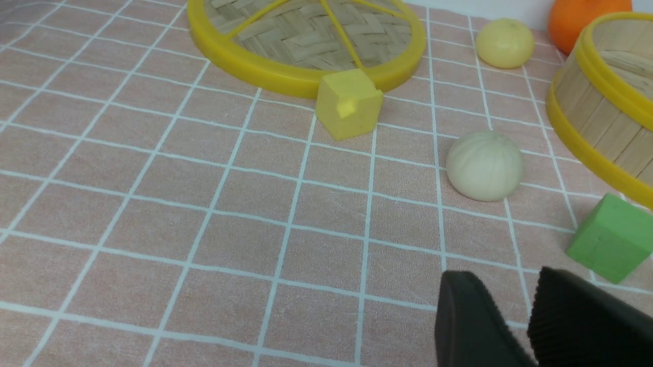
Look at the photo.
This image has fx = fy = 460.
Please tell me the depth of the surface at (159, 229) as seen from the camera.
roughly 271 millimeters
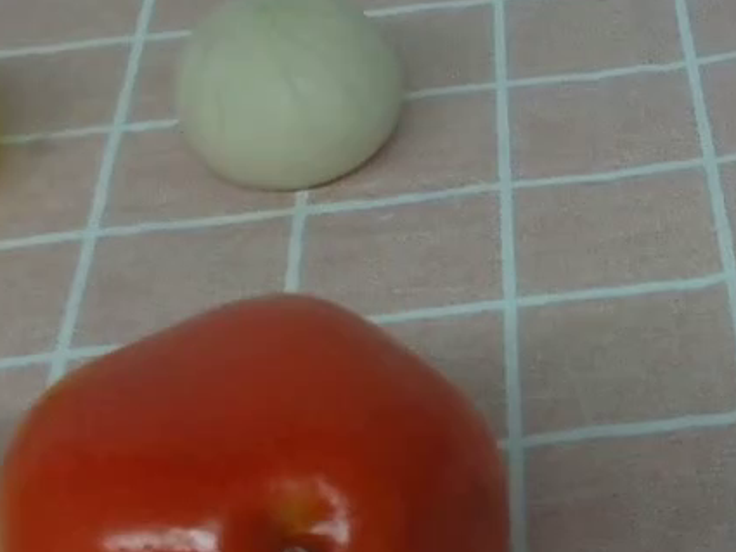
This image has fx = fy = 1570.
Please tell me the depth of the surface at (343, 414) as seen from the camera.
roughly 228 millimeters
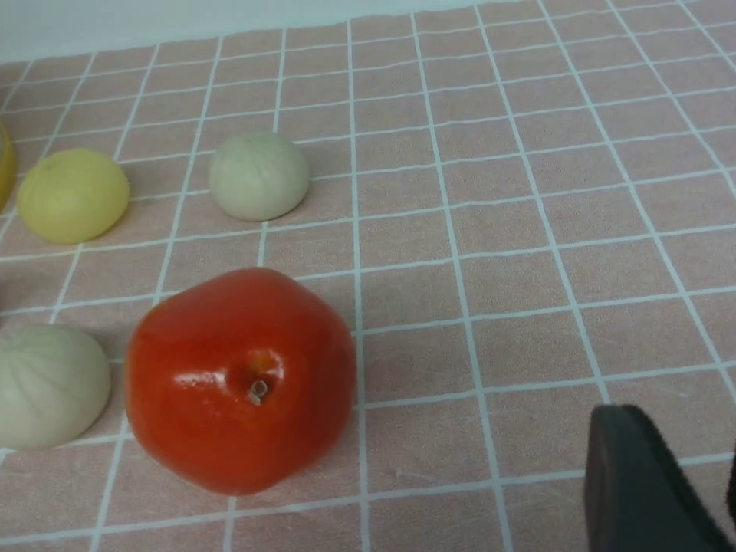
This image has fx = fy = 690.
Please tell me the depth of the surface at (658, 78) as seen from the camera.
roughly 429 millimeters
